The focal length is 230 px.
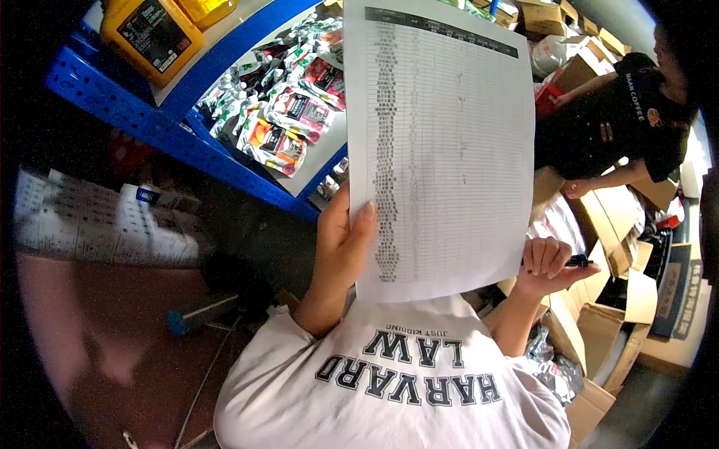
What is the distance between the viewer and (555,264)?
0.648 feet

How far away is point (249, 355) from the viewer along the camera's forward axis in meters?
0.223

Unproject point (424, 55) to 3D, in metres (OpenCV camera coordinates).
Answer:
(0.048, -0.143, 0.149)

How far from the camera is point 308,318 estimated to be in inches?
10.83

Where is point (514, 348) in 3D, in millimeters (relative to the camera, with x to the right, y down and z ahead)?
(237, 196, 278)

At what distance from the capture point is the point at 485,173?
20.1cm

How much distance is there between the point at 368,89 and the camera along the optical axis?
5.95 inches

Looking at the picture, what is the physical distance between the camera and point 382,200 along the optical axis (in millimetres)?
209

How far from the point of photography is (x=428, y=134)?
19.1 centimetres

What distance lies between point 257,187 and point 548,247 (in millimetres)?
578

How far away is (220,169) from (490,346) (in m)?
0.578

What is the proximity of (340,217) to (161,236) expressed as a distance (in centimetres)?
139.7

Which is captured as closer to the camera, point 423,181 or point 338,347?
point 423,181

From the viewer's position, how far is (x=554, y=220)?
74.2cm

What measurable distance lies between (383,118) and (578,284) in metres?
1.121

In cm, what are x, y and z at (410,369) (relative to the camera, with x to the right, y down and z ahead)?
(4.8, 15.6, 21.6)

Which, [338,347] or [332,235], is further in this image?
[338,347]

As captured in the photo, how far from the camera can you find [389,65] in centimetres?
14.6

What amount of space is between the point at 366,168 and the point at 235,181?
397 millimetres

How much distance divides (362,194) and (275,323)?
222 mm
